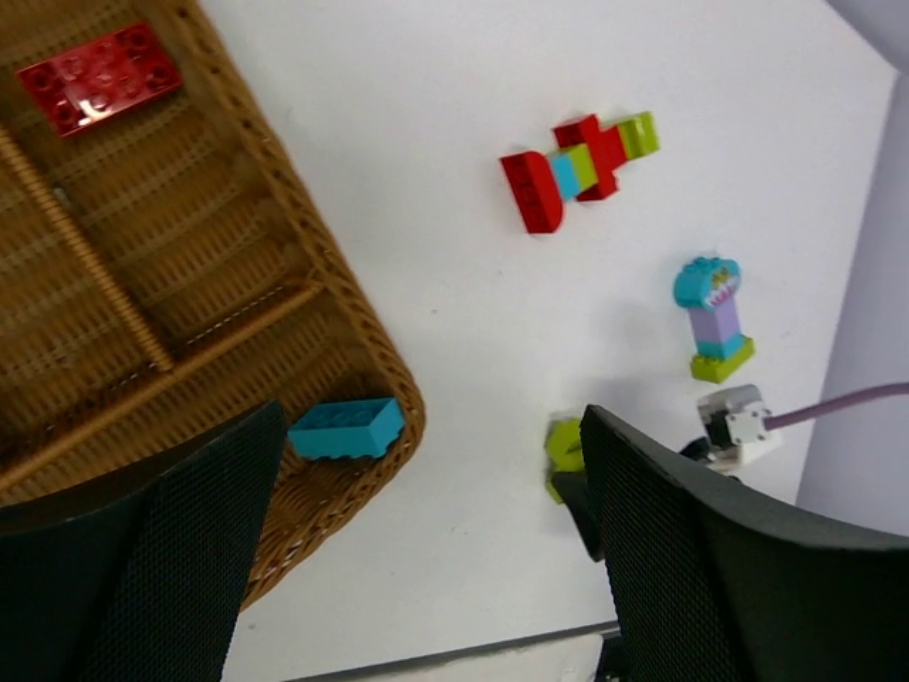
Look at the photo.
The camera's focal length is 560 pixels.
**Question:** To crop this photo so the teal brick at (344, 428) is cut out but the green lego at (567, 445) stays in, which side should be trimmed: right or left?
**Answer:** left

**Question:** If we cropped this photo down to only its right half, would the flat red plate at (100, 78) still be in it?
**Answer:** no

**Question:** Working rightmost-first in the camera view, which should be grasped before the other, the green lego at (567, 445) or the teal brick at (344, 428)?
**Answer:** the green lego

**Question:** Suppose a cable pulls the green lego at (567, 445) and the teal brick at (344, 428) toward the lens at the same speed. Does the teal brick at (344, 428) arrive first?
**Answer:** yes

